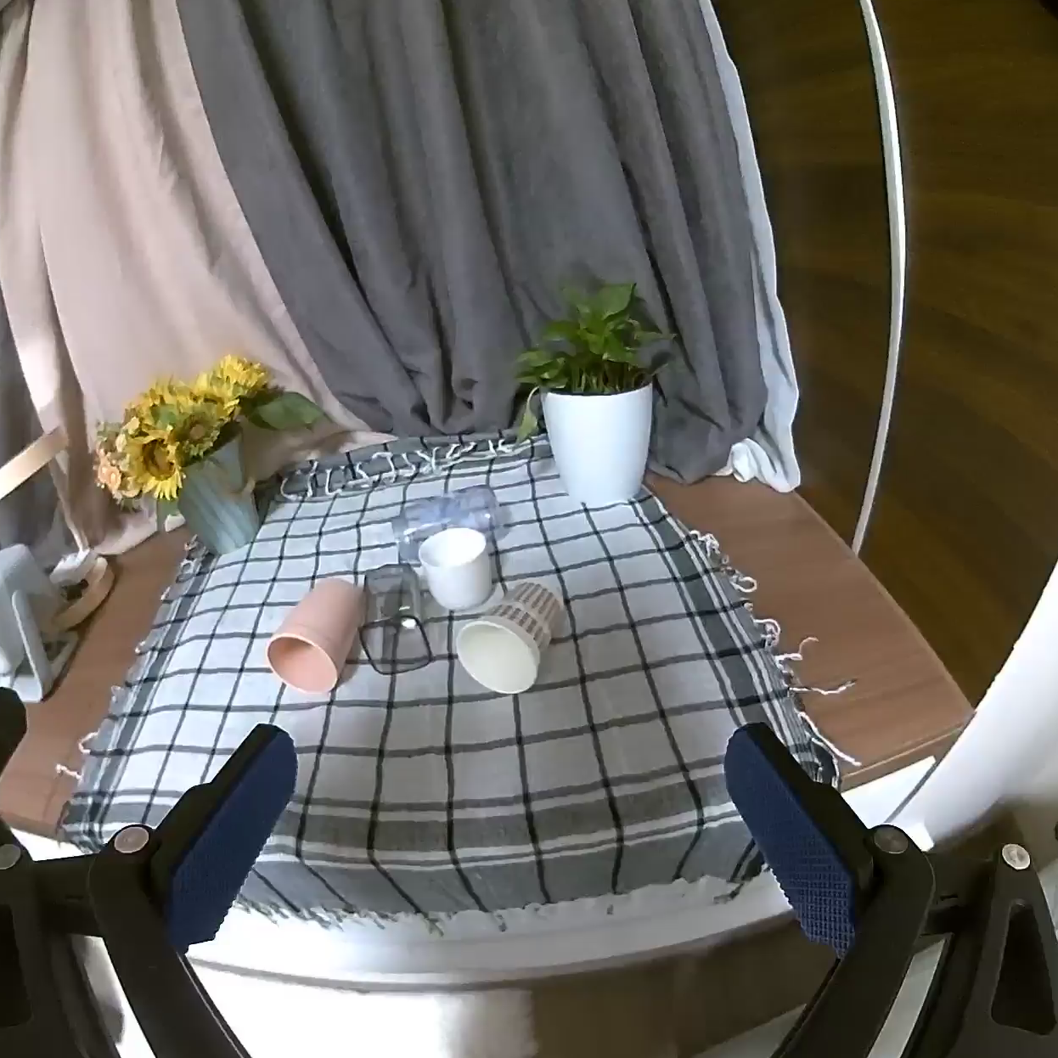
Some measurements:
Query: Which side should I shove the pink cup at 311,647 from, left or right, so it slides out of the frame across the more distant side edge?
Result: Left
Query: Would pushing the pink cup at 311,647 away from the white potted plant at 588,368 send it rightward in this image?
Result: No
